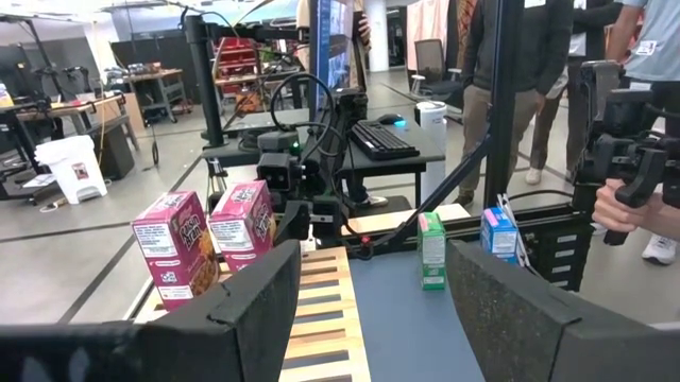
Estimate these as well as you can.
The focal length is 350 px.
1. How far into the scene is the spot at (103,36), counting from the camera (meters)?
4.72 m
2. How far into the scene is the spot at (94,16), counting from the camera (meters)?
4.60 m
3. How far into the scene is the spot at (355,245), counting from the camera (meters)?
0.75 m
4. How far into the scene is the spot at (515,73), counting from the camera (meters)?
0.60 m
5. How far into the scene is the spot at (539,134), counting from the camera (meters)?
2.53 m
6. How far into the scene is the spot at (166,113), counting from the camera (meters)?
5.76 m
